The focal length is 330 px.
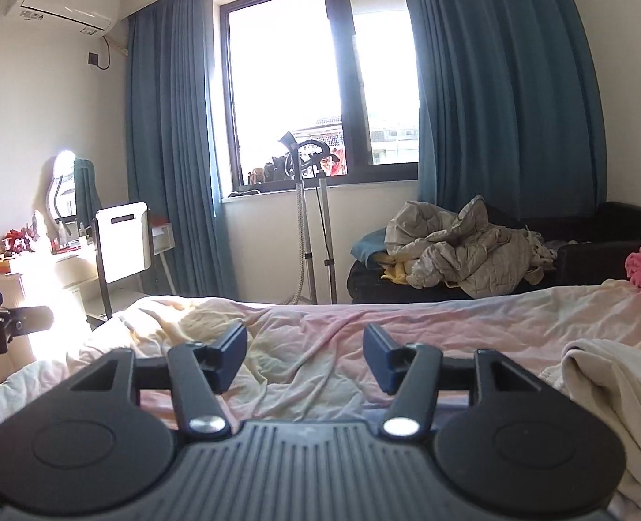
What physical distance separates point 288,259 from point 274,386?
1.482 m

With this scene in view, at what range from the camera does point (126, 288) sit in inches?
73.15

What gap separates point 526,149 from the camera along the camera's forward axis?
147.5 centimetres

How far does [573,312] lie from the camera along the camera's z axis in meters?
0.549

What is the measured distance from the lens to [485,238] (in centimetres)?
122.9

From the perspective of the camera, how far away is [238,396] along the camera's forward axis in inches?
18.02

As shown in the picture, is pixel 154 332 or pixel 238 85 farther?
pixel 238 85

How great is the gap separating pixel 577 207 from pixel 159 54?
9.369 feet

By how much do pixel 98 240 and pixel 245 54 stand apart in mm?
1552

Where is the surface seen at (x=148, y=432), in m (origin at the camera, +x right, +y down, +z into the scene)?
(-0.031, 0.032, 0.049)

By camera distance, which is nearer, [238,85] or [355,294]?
[355,294]

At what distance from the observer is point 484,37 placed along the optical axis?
1334 mm

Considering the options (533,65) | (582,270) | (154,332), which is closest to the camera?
(154,332)

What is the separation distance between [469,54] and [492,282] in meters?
1.221

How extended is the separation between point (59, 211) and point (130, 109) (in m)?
0.932

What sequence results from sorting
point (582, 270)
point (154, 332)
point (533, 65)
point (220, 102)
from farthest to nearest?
1. point (220, 102)
2. point (533, 65)
3. point (582, 270)
4. point (154, 332)

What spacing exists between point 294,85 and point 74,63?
4.775ft

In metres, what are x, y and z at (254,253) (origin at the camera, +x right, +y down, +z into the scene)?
(-0.406, -0.046, 1.999)

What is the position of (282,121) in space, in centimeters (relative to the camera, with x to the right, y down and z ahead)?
(-24.2, -89.8, 198.2)

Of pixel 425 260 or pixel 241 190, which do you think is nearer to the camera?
pixel 425 260

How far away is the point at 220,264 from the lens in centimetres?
197.1

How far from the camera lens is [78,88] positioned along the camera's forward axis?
139.8cm

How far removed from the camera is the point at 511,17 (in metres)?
1.249
